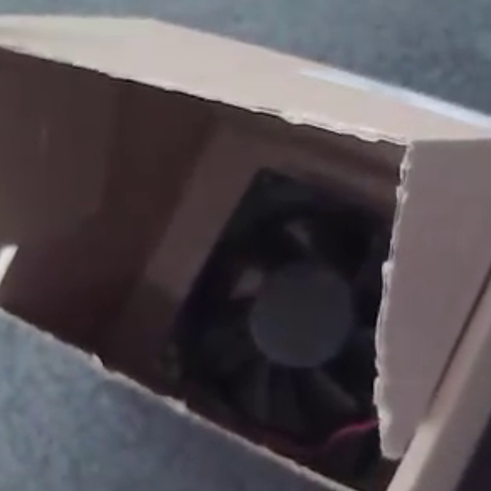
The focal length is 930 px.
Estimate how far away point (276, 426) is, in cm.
35.6
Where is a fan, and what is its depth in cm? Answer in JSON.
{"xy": [301, 315], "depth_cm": 35.5}
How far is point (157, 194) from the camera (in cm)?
39.5
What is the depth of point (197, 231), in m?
0.407
